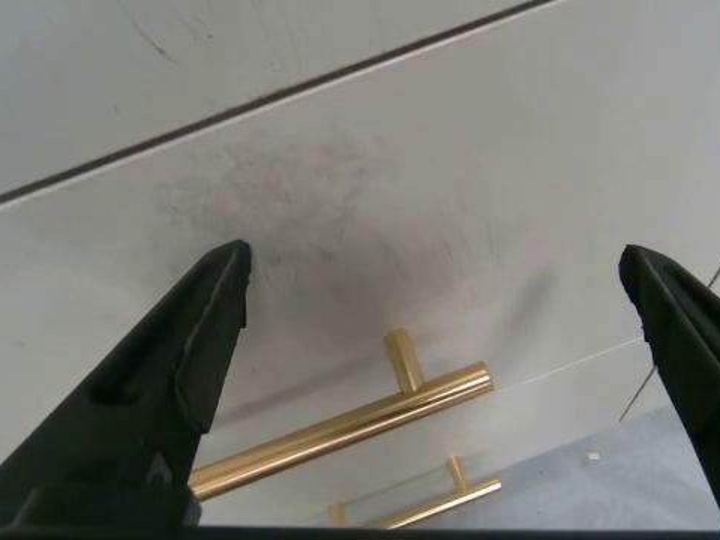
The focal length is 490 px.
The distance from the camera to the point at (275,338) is 172 mm.
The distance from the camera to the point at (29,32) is 88 mm.
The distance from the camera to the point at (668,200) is 166 mm.
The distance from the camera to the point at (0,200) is 111 mm.
